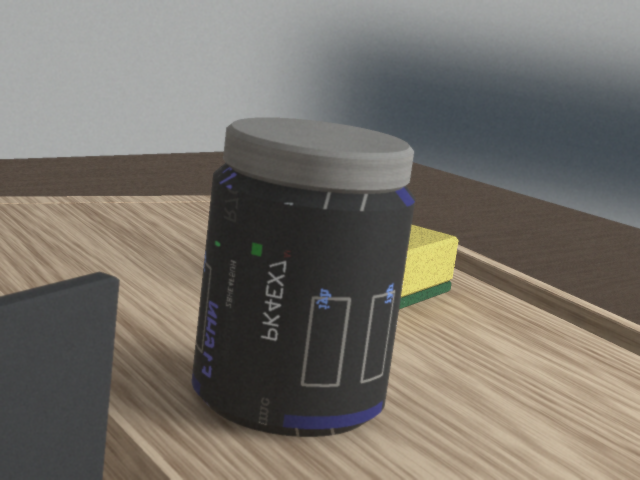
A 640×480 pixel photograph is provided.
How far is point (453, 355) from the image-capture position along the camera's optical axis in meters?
0.551

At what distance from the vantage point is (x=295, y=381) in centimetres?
42.6

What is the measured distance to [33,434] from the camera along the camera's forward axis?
325mm

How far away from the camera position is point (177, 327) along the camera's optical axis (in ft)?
1.775

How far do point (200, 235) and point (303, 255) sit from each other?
11.91 inches

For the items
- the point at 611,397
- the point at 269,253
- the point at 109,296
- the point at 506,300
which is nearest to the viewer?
the point at 109,296

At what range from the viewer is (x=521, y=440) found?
0.462m

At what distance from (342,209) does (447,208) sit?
5183mm

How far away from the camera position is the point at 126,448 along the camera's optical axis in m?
0.423

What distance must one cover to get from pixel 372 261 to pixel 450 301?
223 mm

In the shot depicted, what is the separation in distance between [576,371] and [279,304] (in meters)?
0.193

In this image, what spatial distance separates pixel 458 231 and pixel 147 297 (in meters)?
4.584

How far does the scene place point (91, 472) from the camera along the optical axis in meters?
0.352

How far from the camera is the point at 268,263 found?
1.370 feet

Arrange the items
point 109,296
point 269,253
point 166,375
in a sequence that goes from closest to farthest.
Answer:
point 109,296, point 269,253, point 166,375

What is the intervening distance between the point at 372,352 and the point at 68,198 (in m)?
0.375

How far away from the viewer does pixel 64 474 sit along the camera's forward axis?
0.341 meters

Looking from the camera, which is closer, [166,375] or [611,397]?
[166,375]

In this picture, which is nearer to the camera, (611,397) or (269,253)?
(269,253)

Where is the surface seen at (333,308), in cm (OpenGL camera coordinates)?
(0.5, -2.5, -42.1)

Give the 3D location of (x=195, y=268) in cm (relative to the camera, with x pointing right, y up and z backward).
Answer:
(-6.8, -1.6, -63.9)

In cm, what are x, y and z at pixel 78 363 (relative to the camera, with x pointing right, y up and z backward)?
(-6.9, -3.5, -33.4)
